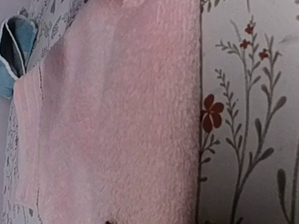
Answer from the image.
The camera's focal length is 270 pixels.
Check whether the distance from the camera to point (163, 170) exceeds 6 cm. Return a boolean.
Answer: true
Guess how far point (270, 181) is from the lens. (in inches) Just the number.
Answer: 3.2
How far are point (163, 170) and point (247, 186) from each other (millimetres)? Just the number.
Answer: 32
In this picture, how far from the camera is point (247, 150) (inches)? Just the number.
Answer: 3.6
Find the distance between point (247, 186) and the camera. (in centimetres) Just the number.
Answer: 8.9
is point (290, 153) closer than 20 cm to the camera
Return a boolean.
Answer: true
